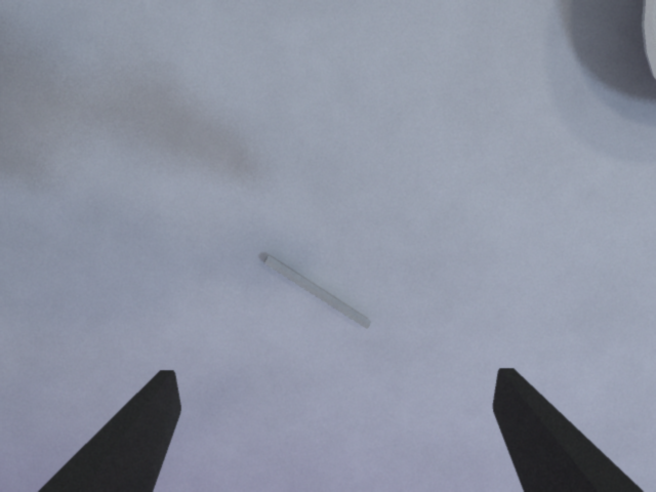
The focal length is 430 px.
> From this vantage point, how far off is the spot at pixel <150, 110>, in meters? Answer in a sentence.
Looking through the camera, the spot at pixel <150, 110> is about 0.224 m away.
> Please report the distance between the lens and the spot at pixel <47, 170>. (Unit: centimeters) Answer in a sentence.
In camera coordinates, the spot at pixel <47, 170> has a depth of 23.6 cm.
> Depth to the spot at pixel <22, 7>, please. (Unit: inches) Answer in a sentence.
The spot at pixel <22, 7> sits 8.1 in from the camera.
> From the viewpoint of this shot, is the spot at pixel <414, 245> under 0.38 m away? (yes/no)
Yes
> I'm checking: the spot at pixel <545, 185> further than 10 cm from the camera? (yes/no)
Yes
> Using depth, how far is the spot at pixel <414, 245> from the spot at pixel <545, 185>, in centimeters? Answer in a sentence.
As the crow flies, the spot at pixel <414, 245> to the spot at pixel <545, 185> is 7.9 cm.
